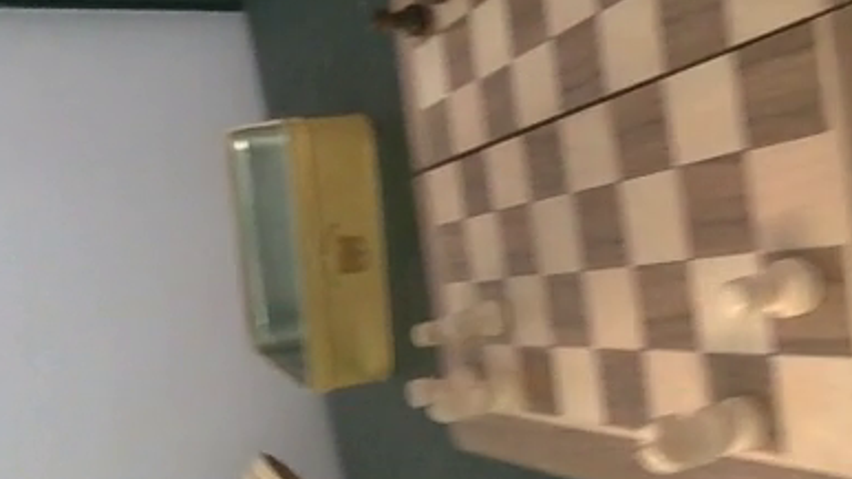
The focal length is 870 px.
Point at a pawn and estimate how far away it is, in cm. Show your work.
Location: (678, 442)
Edges: (694, 410), (708, 461)
Span in the image = √((708 - 694)² + (461 - 410)²) = 53 px
Real span ≈ 1.5 cm
Depth = focal length × real span / span in the image = 870 × 1.5 / 53 = 24.6 cm
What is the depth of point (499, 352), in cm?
39.6
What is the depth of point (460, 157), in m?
0.406
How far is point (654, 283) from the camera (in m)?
0.292
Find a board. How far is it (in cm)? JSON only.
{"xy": [711, 80], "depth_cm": 25.3}
